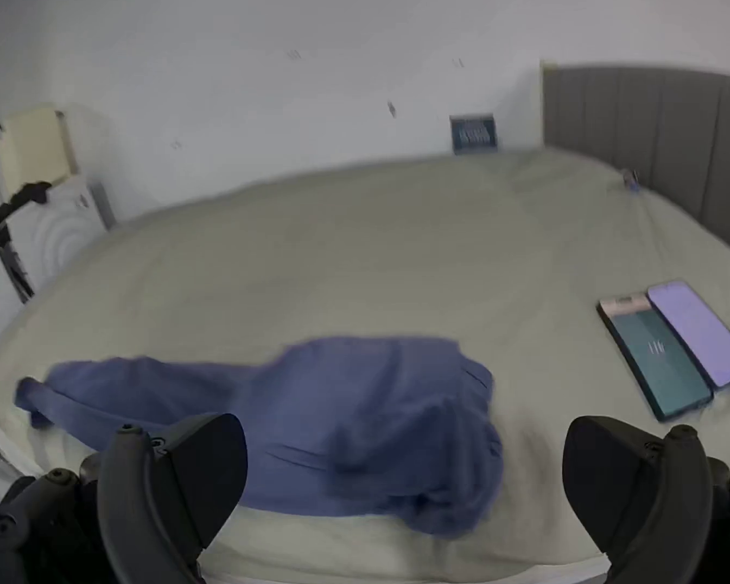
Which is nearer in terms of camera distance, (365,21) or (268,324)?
(268,324)

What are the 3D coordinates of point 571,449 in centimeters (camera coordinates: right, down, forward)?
(6.6, 5.4, 7.8)

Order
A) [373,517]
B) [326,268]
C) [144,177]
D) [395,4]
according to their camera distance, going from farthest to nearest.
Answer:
[144,177], [395,4], [326,268], [373,517]

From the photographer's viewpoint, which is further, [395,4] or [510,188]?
[395,4]

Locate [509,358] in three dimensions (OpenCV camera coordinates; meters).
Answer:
(0.139, 0.067, 0.273)

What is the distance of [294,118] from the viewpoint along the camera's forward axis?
1.07 metres

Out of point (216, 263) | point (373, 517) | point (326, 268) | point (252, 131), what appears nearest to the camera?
point (373, 517)

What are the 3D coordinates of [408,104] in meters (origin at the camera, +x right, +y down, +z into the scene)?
(0.150, -0.707, 1.014)

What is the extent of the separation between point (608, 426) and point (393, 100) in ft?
3.98

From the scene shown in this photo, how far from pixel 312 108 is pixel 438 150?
1.713 ft

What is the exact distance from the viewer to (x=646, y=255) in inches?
12.59

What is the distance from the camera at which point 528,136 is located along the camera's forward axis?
102.3 centimetres

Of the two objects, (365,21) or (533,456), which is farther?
(365,21)

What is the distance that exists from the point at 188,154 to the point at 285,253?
3.502 ft

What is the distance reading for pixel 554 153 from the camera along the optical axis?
74.1cm

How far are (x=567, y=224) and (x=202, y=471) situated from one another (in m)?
0.54

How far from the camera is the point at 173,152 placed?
1.16m

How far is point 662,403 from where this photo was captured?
0.17 metres

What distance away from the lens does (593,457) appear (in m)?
0.07

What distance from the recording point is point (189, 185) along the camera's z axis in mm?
1254

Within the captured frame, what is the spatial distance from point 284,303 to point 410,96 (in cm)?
98.3

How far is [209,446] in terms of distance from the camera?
0.08m

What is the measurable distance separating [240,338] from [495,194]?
536 mm
